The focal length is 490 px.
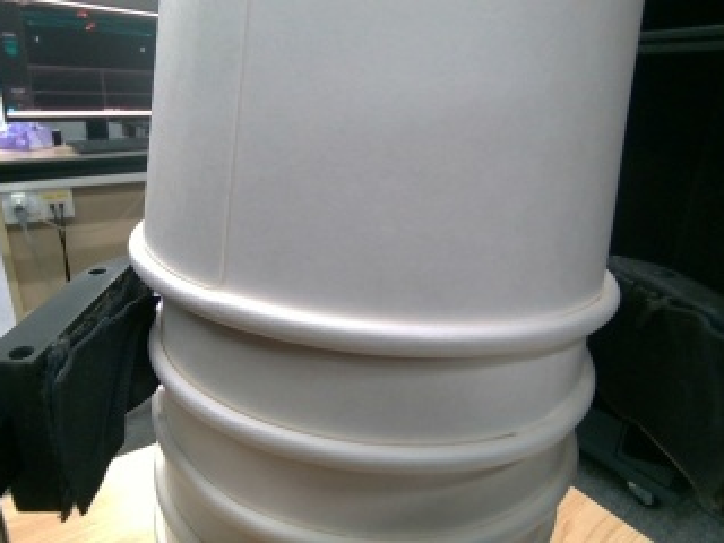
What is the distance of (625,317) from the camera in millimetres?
87

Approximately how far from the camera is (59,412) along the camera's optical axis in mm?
63

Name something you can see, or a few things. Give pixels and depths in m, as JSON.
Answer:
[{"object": "stacked rims", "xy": [372, 374], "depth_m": 0.053}]

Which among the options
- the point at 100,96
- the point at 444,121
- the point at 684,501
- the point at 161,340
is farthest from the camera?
the point at 100,96

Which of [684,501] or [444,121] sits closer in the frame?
[444,121]

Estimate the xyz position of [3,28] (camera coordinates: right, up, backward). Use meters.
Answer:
(-1.022, 0.696, -1.305)

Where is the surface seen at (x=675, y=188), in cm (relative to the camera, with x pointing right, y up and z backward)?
(57.6, 15.3, -95.5)

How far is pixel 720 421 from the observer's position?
76mm

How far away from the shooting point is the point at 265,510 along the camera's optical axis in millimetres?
61

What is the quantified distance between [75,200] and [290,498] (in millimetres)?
1479

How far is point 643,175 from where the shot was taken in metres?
0.996

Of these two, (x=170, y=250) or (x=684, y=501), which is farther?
(x=684, y=501)

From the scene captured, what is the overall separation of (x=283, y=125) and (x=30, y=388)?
47mm

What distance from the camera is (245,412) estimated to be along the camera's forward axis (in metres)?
0.057

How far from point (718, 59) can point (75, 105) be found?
5.439ft

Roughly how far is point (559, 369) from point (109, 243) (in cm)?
153.5

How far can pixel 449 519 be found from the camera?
6.3 cm

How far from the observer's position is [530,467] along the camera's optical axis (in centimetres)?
6.6
